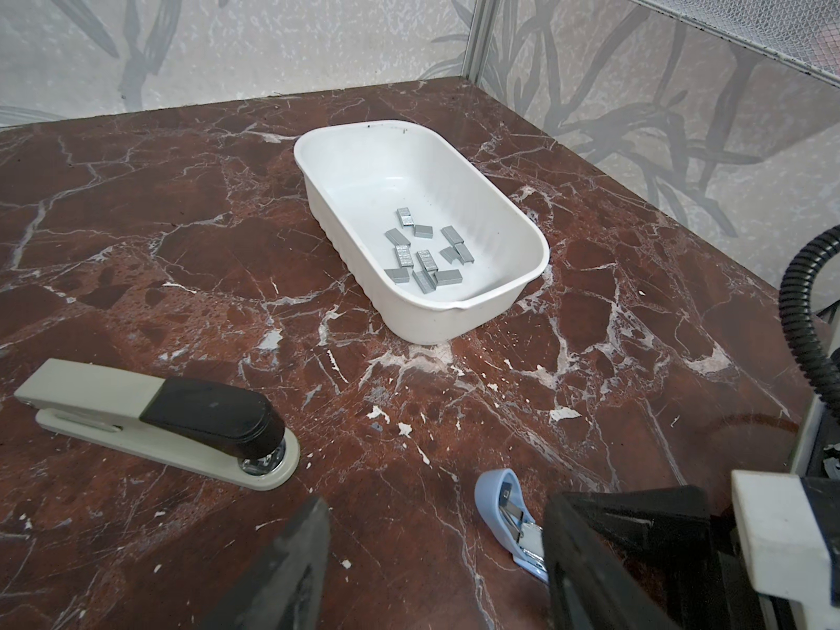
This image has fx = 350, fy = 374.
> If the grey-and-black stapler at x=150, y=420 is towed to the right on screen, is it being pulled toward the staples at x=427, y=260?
yes
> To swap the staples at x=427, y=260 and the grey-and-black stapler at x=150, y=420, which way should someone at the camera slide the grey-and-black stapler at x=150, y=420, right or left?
right
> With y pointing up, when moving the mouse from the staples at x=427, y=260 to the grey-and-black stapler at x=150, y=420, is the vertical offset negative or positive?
negative
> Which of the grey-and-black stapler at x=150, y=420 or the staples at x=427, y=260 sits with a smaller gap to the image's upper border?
the staples
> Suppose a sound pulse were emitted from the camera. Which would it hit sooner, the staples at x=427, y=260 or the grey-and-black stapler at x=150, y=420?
the grey-and-black stapler
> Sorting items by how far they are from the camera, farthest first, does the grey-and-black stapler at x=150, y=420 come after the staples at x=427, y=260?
yes
